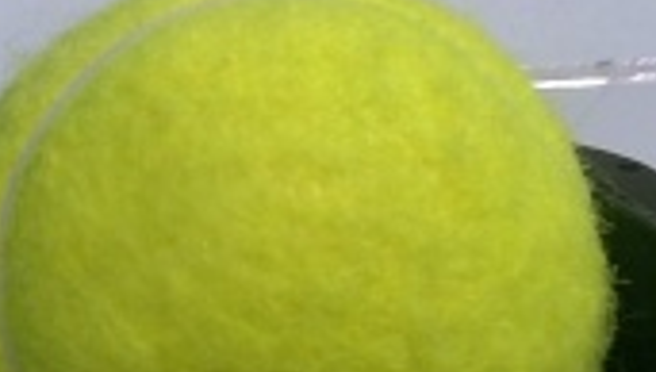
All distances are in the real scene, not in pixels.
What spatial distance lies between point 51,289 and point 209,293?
16mm

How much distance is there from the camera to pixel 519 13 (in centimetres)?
25.3

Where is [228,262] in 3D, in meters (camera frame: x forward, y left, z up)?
(0.071, 0.009, -0.007)

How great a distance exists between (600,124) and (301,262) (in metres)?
0.102

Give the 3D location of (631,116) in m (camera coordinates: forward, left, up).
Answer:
(0.158, -0.052, 0.012)

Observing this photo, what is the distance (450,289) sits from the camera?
0.248ft

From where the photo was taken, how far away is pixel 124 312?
0.072m

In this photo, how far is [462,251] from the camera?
77 mm

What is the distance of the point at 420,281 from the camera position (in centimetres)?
7.5

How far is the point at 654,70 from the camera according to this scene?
149 mm

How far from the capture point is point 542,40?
249 mm

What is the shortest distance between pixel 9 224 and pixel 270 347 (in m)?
0.029

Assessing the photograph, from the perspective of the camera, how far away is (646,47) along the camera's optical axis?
10.04 inches

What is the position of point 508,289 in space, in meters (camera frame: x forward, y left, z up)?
(0.079, -0.016, -0.010)

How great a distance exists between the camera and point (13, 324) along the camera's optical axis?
76mm
